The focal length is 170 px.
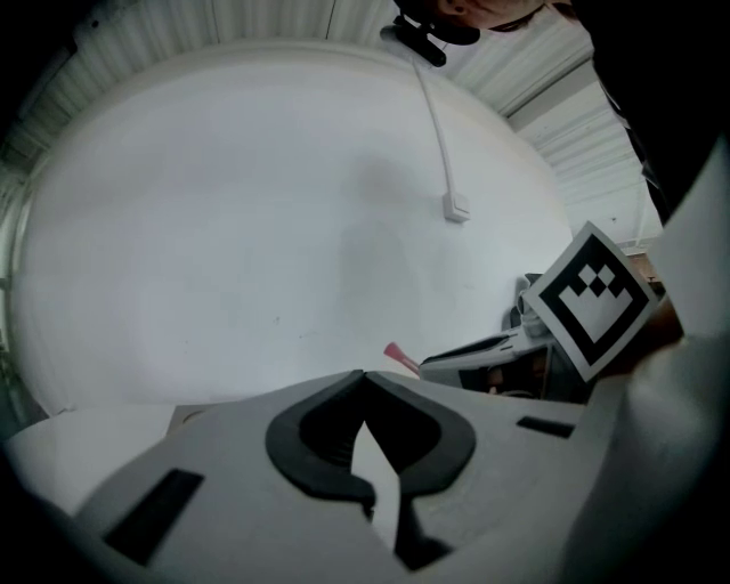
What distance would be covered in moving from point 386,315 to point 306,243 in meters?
0.277

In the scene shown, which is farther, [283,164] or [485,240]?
[485,240]

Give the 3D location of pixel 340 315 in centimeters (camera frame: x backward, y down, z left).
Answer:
(-42.1, 6.3, 5.7)

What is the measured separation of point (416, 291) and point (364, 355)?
0.232m

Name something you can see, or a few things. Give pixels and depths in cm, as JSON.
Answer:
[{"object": "small plug", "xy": [456, 210], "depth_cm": 50.1}]

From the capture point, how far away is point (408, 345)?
18.49 inches

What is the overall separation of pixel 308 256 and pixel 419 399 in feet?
1.299

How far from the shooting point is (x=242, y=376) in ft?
1.136

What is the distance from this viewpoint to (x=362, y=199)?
1.473 ft

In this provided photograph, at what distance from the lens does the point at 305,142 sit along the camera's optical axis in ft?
1.336

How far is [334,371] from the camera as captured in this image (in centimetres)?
40.9

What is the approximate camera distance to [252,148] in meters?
0.365

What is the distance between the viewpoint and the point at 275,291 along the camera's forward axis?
0.381 meters

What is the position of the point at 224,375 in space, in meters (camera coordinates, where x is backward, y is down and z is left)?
(-0.333, 0.214, 0.347)

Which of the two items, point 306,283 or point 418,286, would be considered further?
point 418,286

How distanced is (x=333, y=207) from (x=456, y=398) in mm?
467

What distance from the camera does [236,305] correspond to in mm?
354

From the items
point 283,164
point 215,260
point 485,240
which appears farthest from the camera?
point 485,240
